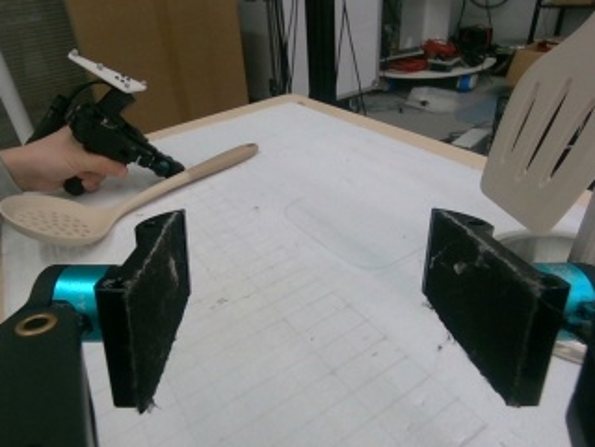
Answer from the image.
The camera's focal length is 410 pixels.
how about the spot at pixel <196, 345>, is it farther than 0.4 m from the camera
No.
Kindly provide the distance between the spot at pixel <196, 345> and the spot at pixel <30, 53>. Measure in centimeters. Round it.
250 cm.
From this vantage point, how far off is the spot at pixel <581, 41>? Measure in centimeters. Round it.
22 cm.
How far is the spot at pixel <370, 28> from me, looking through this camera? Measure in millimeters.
2390 mm.
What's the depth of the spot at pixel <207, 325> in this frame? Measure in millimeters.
309 mm.
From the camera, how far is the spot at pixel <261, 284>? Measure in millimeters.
345 mm.
